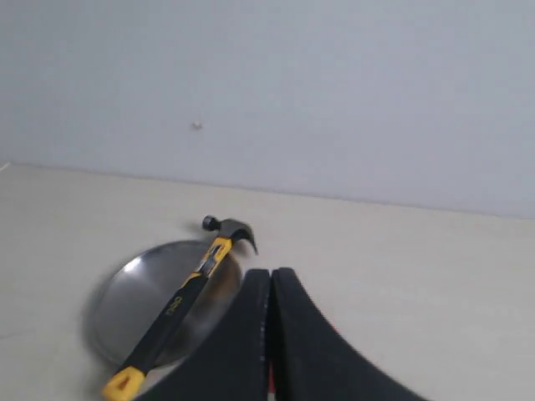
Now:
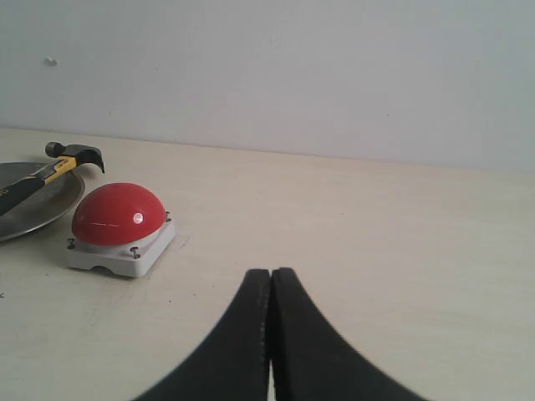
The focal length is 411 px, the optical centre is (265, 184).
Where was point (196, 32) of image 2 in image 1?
[341, 99]
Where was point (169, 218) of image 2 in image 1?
hidden
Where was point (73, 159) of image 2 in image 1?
[229, 240]
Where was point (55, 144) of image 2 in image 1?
[211, 220]
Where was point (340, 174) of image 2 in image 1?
[515, 250]
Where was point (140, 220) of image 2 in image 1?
hidden
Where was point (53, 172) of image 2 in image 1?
[214, 264]
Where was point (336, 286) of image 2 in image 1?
out of view
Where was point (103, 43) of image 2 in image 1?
[244, 111]
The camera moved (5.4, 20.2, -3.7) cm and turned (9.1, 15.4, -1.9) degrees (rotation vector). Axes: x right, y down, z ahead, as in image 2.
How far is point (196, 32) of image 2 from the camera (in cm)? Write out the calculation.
Match in image 1: (341, 99)
Lens distortion: small
Corrected for the turn = (341, 99) rotated by (-9.1, -15.4, 1.9) degrees = (231, 167)
Disparity in y = 167 - 32 = 135 px
Pixels from centre = 167 - 184 = -17 px
Depth = (focal length * move down - pixels from centre * move ahead) / disparity = (411 * 20.2 - (-17) * (-3.7)) / 135 = (8302.2 - 62.9) / 135 = 8239.3 / 135 = 61.0 cm
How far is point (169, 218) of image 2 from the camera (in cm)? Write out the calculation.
Match in image 1: hidden, so can't triangulate
Depth ~ 45.4 cm
